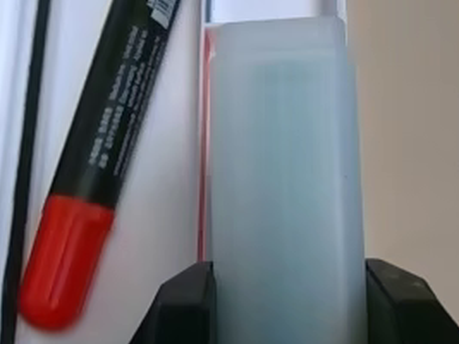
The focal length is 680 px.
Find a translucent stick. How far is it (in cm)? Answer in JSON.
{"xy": [281, 277], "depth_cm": 11.5}
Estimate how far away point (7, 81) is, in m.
0.180
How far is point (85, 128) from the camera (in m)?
0.174
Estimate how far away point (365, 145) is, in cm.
18.7
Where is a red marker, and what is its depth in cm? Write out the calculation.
Position in the image: (109, 140)
Endpoints: (77, 107), (139, 127)
Apparent size = sqrt((139 - 77)**2 + (127 - 107)**2) = 65 px
Real size ~ 1.7 cm
Distance = focal length * real size / apparent size = 680 * 1.7 / 65 = 17.8 cm
